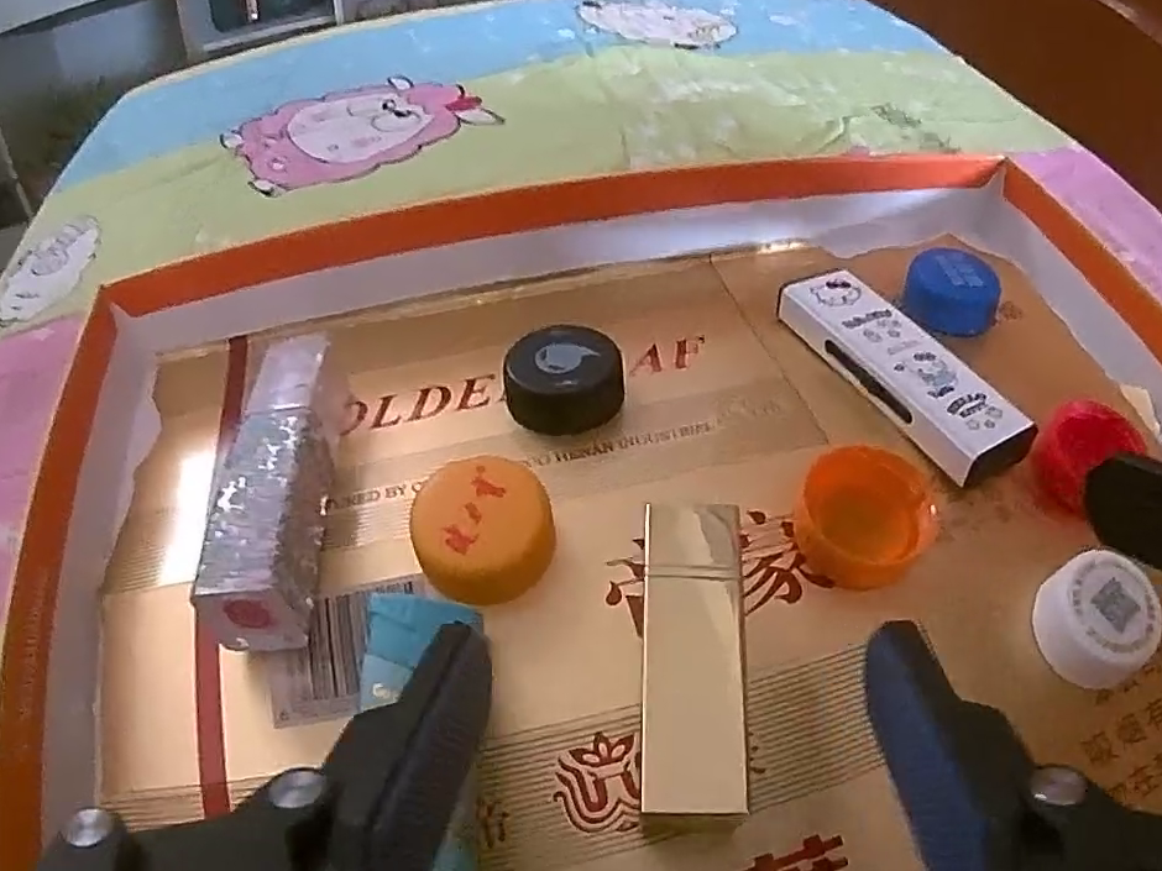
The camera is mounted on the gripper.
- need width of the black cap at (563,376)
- About 0.028 metres
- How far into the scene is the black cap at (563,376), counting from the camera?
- About 0.177 metres
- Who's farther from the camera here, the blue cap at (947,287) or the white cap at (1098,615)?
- The blue cap
